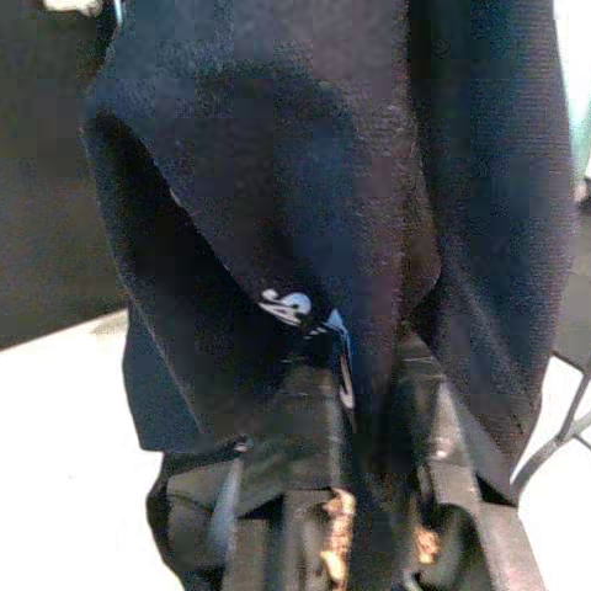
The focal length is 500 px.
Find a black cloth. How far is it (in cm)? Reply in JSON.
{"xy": [325, 165], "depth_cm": 7.6}
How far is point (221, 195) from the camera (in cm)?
7.5
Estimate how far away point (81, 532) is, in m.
0.845
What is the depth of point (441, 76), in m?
0.083
